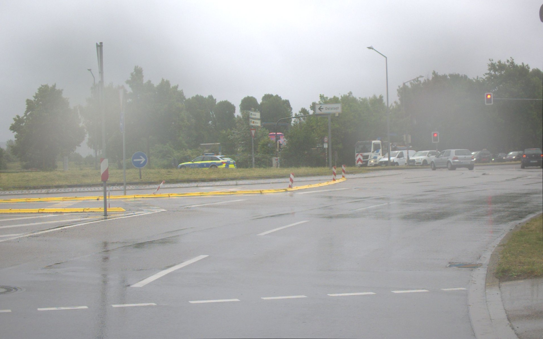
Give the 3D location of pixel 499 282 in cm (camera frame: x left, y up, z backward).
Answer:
(-257, -129, -1081)

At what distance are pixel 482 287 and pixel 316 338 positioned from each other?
3640mm

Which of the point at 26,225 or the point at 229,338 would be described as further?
the point at 26,225

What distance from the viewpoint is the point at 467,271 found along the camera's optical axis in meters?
12.1

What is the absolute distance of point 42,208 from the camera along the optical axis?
2188 cm

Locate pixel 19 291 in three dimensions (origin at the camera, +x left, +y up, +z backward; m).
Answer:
(2.59, -1.29, -10.03)

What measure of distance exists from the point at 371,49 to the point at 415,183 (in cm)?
1327

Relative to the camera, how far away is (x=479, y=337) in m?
7.88

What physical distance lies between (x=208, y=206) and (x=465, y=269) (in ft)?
38.1

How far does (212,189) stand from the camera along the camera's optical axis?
31.3 meters

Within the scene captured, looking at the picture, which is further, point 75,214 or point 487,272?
point 75,214

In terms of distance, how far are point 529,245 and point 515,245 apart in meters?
0.19

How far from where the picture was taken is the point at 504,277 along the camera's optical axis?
1105 cm

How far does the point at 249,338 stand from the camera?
7783 millimetres

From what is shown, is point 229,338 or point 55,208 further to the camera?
point 55,208

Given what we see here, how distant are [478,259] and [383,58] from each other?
32543mm

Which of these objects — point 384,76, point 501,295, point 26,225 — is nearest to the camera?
point 501,295

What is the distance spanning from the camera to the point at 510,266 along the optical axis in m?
11.6

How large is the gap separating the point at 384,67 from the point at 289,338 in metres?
38.4

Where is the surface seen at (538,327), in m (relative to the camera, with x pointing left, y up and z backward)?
(-2.28, -1.36, -8.22)

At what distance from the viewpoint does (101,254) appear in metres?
20.8

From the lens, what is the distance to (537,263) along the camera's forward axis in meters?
11.5

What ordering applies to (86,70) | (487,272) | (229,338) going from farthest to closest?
(86,70)
(487,272)
(229,338)
